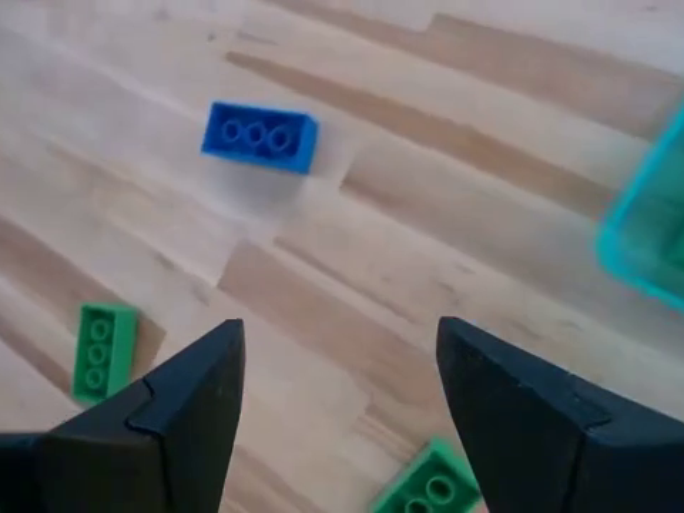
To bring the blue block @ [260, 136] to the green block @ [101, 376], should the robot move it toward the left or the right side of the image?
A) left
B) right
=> A
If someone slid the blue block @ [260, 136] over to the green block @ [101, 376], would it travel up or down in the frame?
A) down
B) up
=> A
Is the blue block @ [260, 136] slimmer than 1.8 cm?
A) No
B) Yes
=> A
